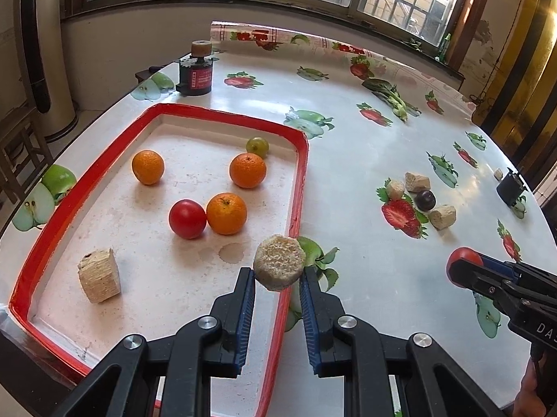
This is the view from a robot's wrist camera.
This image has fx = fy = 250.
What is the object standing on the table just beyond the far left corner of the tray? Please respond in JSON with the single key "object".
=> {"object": "small dark bottle with a red label"}
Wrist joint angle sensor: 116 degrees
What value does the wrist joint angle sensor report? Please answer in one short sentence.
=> The wrist joint angle sensor reports 116 degrees.
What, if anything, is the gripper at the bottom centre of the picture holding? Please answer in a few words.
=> A beige, rounded chunk
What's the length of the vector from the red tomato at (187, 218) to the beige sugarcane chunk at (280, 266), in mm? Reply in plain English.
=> Looks like 107 mm.
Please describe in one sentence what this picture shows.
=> The picture shows robotic grippers working over a table with a fruit-patterned cover, on which a tray and various pieces of produce are arranged.
